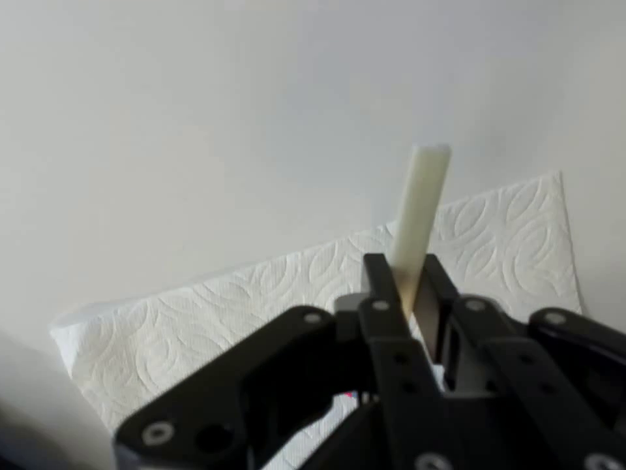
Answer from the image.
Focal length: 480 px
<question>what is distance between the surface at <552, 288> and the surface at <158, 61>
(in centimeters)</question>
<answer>~22.8 centimeters</answer>
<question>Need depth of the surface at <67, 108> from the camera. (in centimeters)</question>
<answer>~21.9 centimeters</answer>
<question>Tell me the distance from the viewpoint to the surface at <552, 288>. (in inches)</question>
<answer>~10.1 inches</answer>
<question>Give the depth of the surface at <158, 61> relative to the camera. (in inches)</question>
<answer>~8.4 inches</answer>
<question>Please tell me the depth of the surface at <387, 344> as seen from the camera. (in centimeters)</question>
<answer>~10.2 centimeters</answer>
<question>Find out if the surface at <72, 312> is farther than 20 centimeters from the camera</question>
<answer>Yes</answer>
